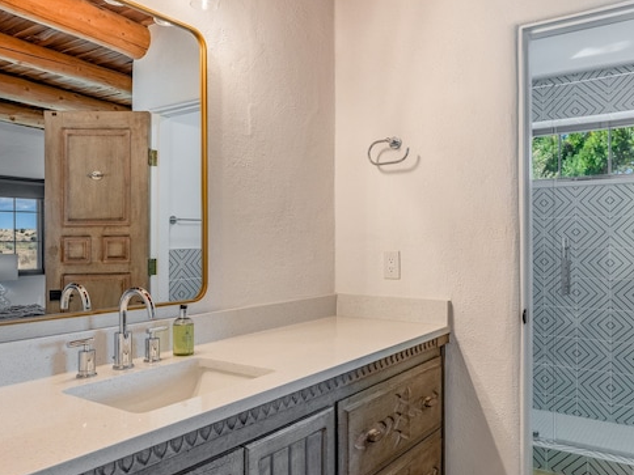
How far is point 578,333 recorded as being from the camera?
133 inches

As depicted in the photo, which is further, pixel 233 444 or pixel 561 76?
pixel 561 76

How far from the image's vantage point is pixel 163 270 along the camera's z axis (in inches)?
66.4

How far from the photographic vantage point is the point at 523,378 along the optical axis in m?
2.00

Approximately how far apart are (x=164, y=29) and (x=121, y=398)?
1103 millimetres

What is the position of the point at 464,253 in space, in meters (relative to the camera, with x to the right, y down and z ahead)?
(0.57, 0.06, 2.10)

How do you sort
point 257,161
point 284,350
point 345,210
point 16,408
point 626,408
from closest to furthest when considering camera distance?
point 16,408, point 284,350, point 257,161, point 345,210, point 626,408

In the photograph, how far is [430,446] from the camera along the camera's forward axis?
2.01 m

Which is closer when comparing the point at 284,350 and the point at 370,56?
the point at 284,350

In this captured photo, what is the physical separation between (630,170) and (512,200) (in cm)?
173

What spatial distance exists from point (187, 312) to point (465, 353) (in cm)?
107

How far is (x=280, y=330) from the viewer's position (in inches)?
80.3

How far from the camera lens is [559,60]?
126 inches

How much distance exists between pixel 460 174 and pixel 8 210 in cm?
154

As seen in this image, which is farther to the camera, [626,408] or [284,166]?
[626,408]

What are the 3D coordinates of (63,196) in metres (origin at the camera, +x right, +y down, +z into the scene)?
(-0.66, -0.11, 1.42)

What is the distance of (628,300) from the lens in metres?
3.25

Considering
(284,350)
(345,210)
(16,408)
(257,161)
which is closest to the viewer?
(16,408)

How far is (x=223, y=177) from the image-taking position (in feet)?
6.28

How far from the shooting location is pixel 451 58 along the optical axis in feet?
7.04

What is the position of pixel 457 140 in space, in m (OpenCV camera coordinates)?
(0.55, -0.38, 2.13)

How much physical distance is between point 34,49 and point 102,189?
0.39 m

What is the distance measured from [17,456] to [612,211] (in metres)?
3.38
